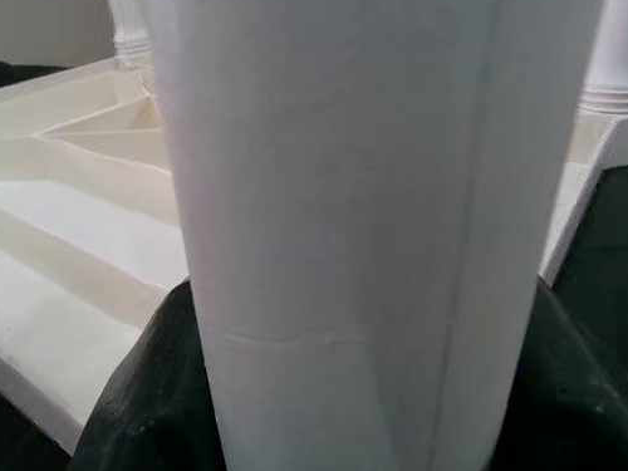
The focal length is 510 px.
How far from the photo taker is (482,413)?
0.187ft

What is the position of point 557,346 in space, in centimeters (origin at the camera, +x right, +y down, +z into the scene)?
(2.8, 1.3, 6.1)

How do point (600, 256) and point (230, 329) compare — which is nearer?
point (230, 329)

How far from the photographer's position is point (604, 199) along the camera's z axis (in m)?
0.31

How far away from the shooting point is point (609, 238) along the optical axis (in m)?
0.27

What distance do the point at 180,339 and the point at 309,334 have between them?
0.02 metres

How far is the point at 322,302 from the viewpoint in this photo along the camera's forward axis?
51mm

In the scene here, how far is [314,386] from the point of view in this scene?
53 millimetres

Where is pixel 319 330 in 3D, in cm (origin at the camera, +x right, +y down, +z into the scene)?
(0.1, 1.0, 5.1)

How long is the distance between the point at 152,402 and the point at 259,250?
0.02 metres

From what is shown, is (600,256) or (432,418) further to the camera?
(600,256)

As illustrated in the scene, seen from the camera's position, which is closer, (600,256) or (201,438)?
(201,438)

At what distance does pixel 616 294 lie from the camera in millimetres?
226

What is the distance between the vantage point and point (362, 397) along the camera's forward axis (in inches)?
2.09

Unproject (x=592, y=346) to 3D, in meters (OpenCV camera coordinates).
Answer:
(0.033, 0.013, 0.062)

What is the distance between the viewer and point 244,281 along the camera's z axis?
5.2 centimetres

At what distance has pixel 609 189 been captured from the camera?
32.1cm

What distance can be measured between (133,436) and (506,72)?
5.2 centimetres

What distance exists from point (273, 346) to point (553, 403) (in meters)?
0.03
